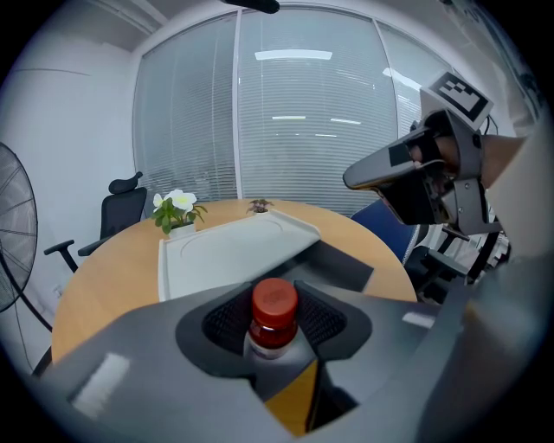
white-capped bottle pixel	can't see any white-capped bottle
